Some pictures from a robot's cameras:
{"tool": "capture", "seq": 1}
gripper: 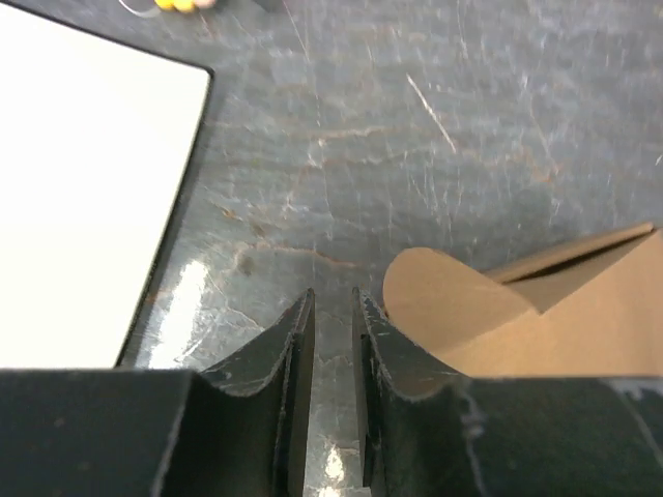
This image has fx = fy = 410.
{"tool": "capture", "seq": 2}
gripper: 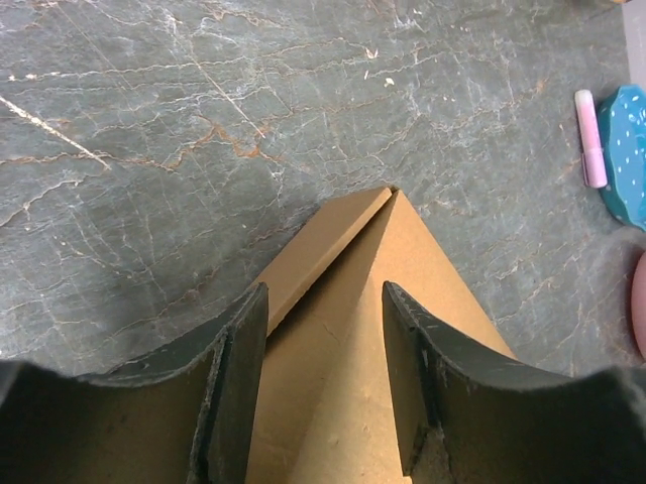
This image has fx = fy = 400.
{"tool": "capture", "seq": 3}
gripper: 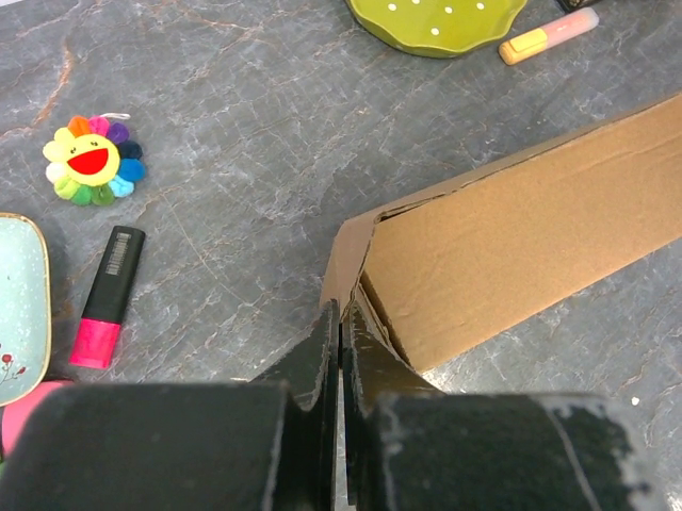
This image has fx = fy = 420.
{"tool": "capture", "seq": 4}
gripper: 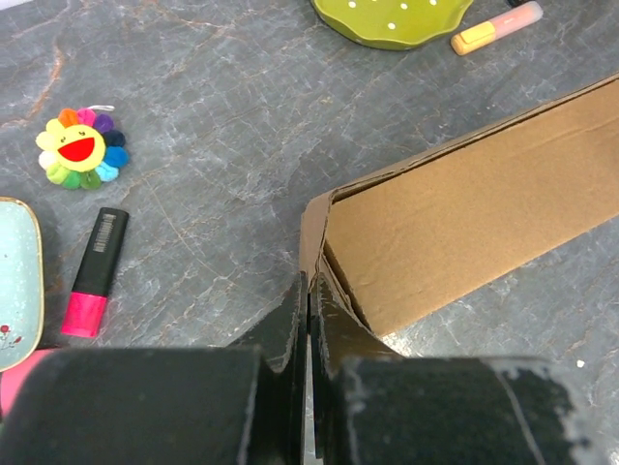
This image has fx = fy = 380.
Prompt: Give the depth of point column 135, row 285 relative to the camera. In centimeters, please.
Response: 31.9 cm

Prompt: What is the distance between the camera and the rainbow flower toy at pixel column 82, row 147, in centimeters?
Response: 32.0 cm

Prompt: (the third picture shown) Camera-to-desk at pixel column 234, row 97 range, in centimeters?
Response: 36.5 cm

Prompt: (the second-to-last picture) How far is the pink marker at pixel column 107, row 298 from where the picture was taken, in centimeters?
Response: 30.2 cm

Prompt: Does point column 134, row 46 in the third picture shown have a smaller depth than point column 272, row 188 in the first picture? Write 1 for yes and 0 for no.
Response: 0

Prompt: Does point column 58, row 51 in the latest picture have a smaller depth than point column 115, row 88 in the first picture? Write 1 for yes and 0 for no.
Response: 0

